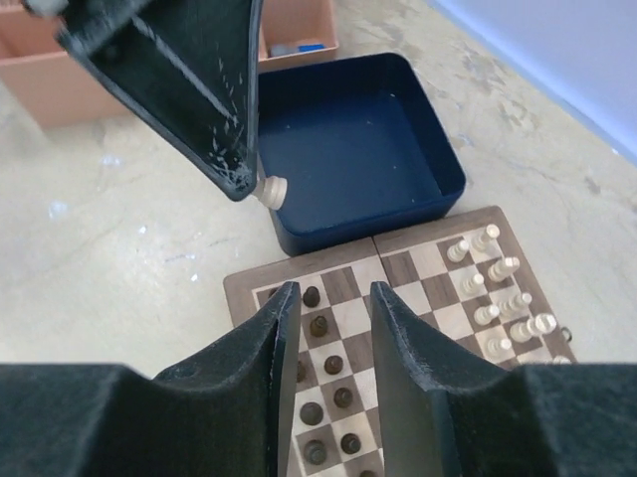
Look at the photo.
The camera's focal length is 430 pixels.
What's the z-distance of pixel 459,288 from the camera? Give it in inches. Answer in a sentence.
Pixel 459,288 has a depth from the camera of 15.8 in.
I'd like to know the distance between pixel 215,152 and pixel 449,112. Give it in inches. Tell me briefly.
Straight-line distance, pixel 215,152 to pixel 449,112: 15.9 in.
Looking at this photo, is pixel 424,178 or pixel 390,31 farther from where the picture was taken? Answer in a sentence.
Of pixel 424,178 and pixel 390,31, the one farther from the camera is pixel 390,31.
